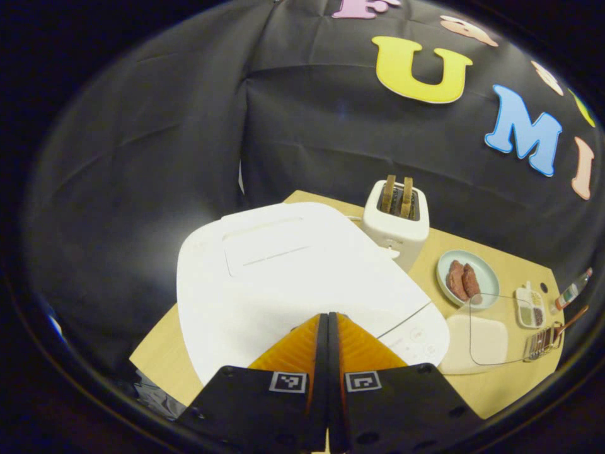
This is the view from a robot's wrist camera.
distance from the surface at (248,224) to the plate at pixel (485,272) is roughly sixty-six centimetres
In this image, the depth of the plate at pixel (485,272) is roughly forty centimetres.
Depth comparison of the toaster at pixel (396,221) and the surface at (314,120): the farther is the surface at (314,120).
